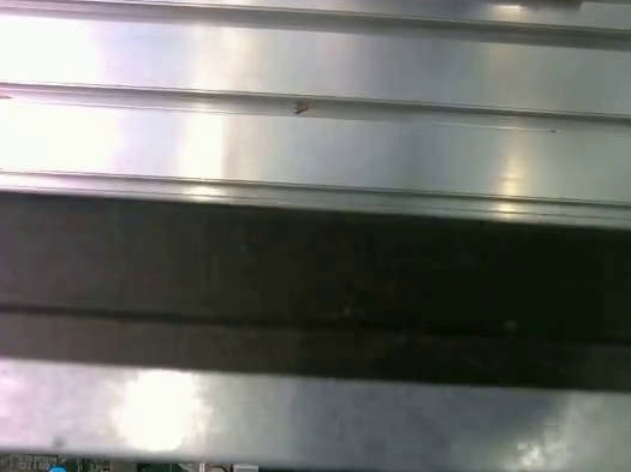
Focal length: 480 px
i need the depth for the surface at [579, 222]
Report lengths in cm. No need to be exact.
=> 21 cm
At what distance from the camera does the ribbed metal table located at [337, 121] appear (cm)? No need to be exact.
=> 22 cm
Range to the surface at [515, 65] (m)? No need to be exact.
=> 0.21 m
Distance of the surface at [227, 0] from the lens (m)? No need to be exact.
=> 0.22 m
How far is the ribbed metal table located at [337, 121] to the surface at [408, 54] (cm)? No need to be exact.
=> 4 cm
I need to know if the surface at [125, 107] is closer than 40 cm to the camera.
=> yep
